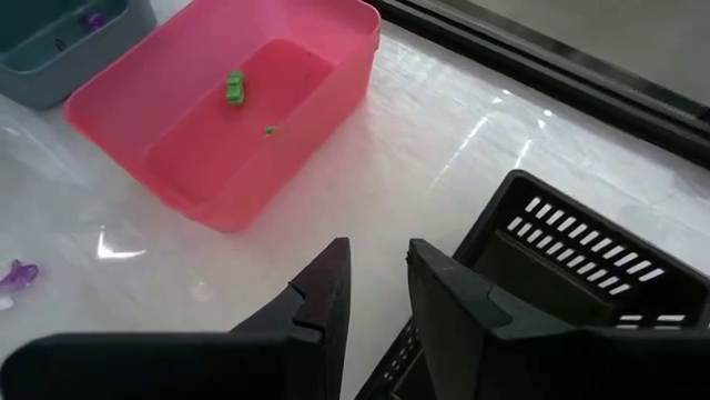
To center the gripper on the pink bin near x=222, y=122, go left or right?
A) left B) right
A) left

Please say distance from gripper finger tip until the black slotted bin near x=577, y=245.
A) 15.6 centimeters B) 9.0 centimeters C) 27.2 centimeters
A) 15.6 centimeters

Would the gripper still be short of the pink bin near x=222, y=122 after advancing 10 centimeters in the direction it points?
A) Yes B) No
A) Yes

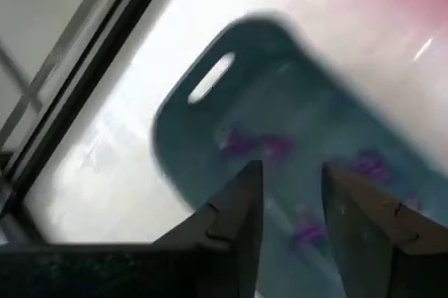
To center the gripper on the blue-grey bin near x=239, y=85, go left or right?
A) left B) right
A) left

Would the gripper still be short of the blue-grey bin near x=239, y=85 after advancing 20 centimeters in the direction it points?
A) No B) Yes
A) No

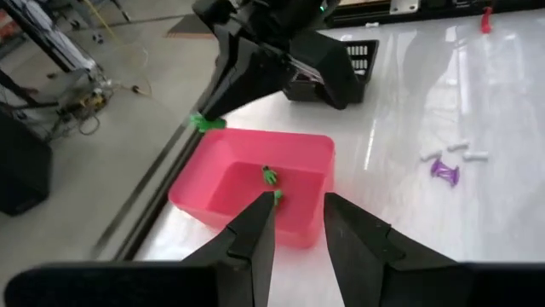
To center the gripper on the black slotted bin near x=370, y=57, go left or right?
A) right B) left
A) right

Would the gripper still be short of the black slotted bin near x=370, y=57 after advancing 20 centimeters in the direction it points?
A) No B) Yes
B) Yes

